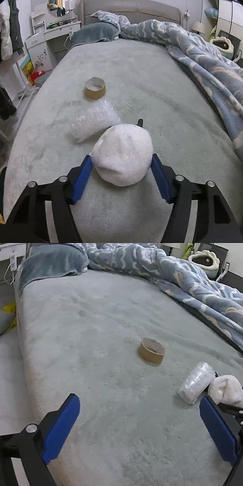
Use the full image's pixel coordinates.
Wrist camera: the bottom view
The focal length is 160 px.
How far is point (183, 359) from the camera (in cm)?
32.0
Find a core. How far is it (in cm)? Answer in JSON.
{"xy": [151, 354], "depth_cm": 28.8}
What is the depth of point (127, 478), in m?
0.136
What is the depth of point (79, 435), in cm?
17.1
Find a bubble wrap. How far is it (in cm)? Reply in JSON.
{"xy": [195, 384], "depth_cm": 22.7}
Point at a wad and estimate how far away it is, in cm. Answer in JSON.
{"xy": [224, 388], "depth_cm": 21.2}
